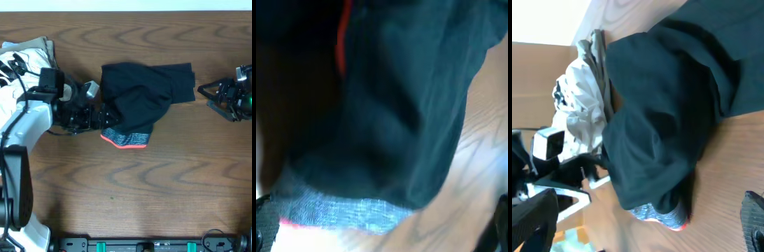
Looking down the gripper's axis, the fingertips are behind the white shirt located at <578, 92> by 401 mm.
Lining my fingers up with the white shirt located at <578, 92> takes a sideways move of 156 mm left.
